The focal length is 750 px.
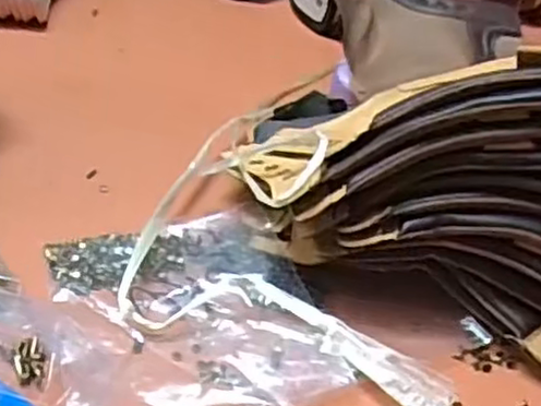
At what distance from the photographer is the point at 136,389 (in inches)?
14.54

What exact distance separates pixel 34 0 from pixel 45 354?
43.6 centimetres

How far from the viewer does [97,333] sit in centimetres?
39.7

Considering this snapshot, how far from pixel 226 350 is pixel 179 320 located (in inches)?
1.33

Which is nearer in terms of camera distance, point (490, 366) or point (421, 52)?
point (490, 366)

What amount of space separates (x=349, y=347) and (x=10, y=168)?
0.288m

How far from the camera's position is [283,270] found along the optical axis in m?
0.451

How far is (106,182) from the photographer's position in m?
0.523

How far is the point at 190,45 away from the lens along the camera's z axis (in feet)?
2.316

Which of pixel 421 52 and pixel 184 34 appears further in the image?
pixel 184 34

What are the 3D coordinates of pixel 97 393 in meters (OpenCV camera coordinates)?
(-0.087, 0.096, 0.364)

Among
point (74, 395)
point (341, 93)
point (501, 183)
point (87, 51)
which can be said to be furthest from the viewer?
point (87, 51)

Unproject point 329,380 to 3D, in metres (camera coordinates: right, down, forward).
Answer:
(0.030, 0.091, 0.383)

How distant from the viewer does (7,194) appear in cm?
50.2

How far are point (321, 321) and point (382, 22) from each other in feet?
1.002

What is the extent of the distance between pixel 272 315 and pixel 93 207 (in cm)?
15.6

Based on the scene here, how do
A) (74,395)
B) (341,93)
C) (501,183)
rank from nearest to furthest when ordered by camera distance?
(74,395), (501,183), (341,93)

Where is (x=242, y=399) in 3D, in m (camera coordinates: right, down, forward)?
(-0.014, 0.099, 0.371)

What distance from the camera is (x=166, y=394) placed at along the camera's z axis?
14.55 inches

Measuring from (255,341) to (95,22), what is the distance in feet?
1.477

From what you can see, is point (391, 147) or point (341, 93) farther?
point (341, 93)

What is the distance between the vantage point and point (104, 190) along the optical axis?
1.693ft

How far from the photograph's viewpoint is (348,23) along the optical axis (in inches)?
23.76
